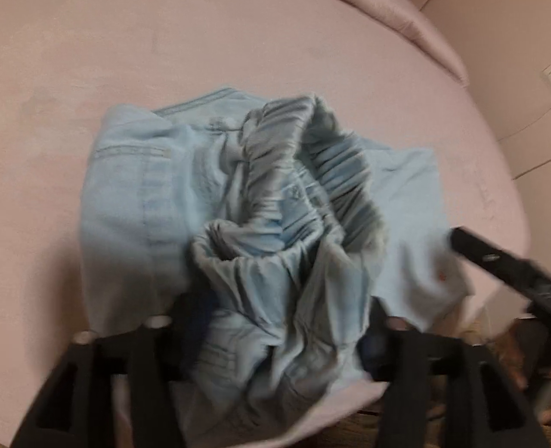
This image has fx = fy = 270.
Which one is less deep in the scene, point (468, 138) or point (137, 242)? point (137, 242)
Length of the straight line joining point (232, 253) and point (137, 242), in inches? 2.1
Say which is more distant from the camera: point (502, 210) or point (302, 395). point (502, 210)
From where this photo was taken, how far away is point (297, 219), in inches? 4.1
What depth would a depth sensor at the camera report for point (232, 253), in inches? 4.1
